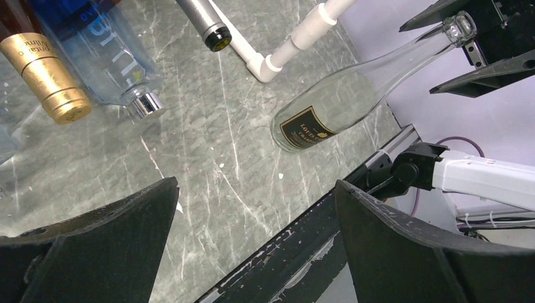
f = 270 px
> A hand sweeping in sideways from the right side of the frame would come level with which one first, the gold cap @ (x=26, y=50) or the silver cap @ (x=147, y=106)?
the silver cap
> From the camera's view, to sweep the gold cap @ (x=26, y=50) away from the gripper, do you sweep to the left?
yes
> If you set aside whichever of the gold cap @ (x=26, y=50) and the blue bottle @ (x=86, y=24) is farther from the camera, is the gold cap @ (x=26, y=50) what remains?
yes
> With x increasing rightward, is the step dx from the image centre to the silver cap @ (x=147, y=106) positive?
no
> Is it false that the blue bottle @ (x=86, y=24) sits left of the photo's centre?
no
